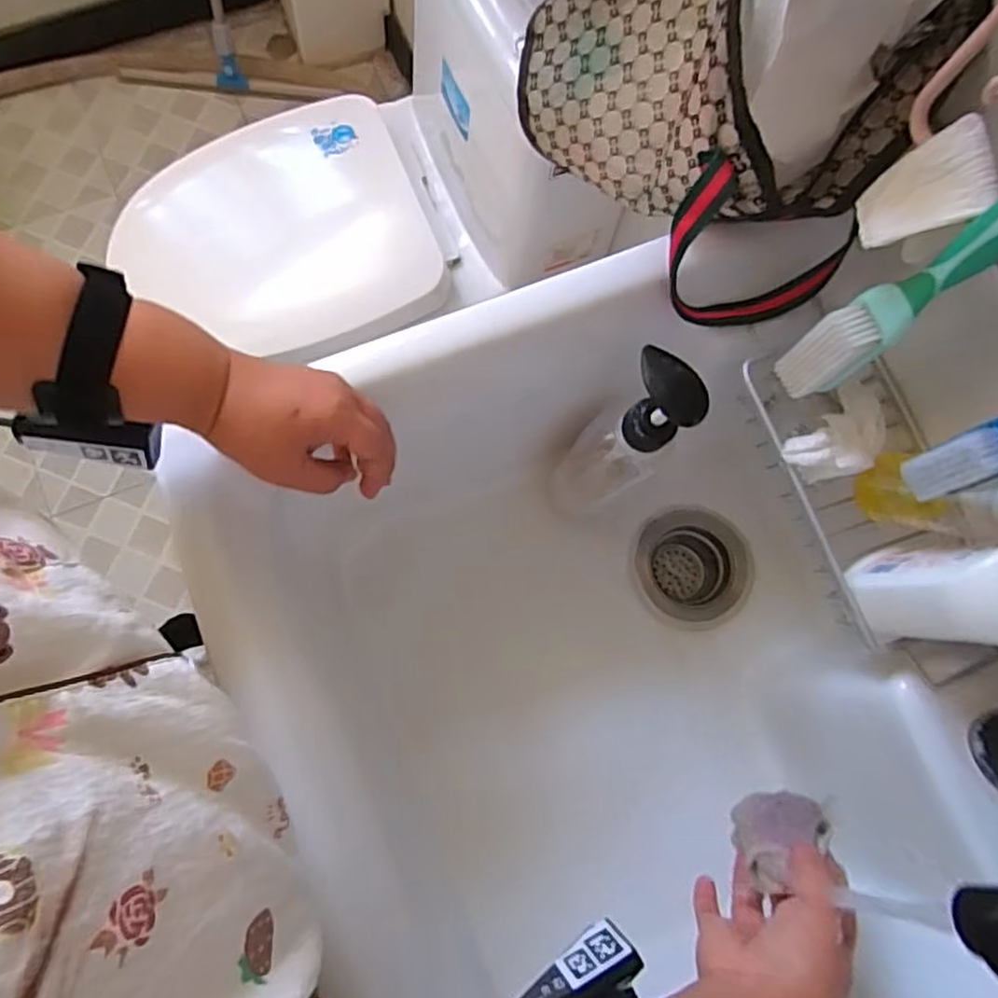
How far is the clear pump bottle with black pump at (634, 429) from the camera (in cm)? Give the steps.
Edges: (687, 364), (574, 515)
Actual span ≈ 14.4 cm
Span in the image = √((687 - 574)² + (515 - 364)²) = 189 px
Focal length ≈ 670 px
Distance from the camera = focal length × actual span / span in the image = 670 × 14.4 / 189 = 51.0 cm
